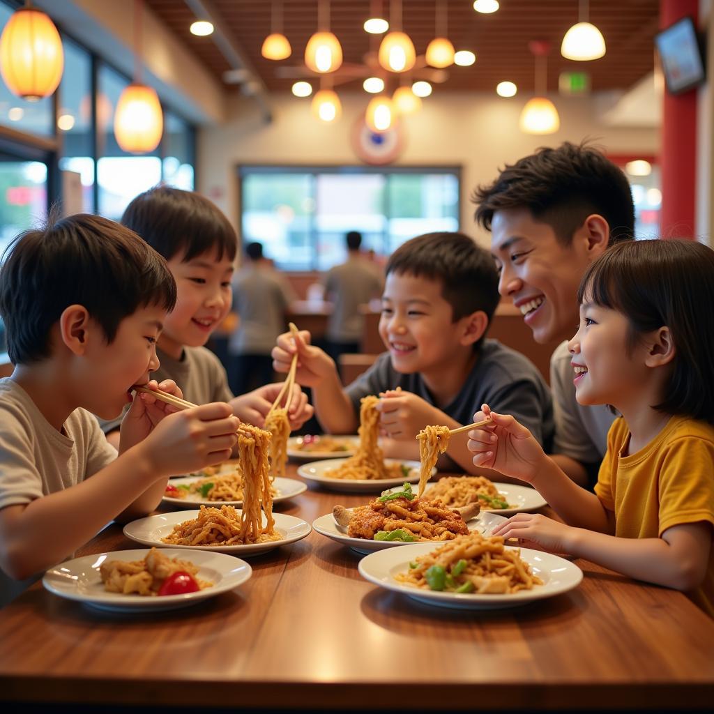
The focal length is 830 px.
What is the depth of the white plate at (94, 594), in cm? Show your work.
Opposite edges: (41, 583), (252, 572)
Actual span ≈ 30.4 cm
Apparent span = √((252 - 41)² + (583 - 572)²) = 211 px
Depth = focal length · actual span / apparent span = 830 · 30.4 / 211 = 119.6 cm
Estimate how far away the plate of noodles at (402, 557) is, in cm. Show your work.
Opposite edges: (358, 571), (581, 582)
Actual span ≈ 31.8 cm
Apparent span = √((581 - 358)² + (582 - 571)²) = 223 px
Depth = focal length · actual span / apparent span = 830 · 31.8 / 223 = 118.4 cm
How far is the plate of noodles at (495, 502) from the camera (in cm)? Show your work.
Opposite edges: (427, 485), (547, 505)
Actual span ≈ 25.7 cm
Apparent span = √((547 - 427)² + (505 - 485)²) = 122 px
Depth = focal length · actual span / apparent span = 830 · 25.7 / 122 = 174.8 cm
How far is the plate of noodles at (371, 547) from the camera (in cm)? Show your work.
Opposite edges: (312, 521), (505, 520)
Actual span ≈ 34.6 cm
Apparent span = √((505 - 312)² + (521 - 520)²) = 193 px
Depth = focal length · actual span / apparent span = 830 · 34.6 / 193 = 148.8 cm
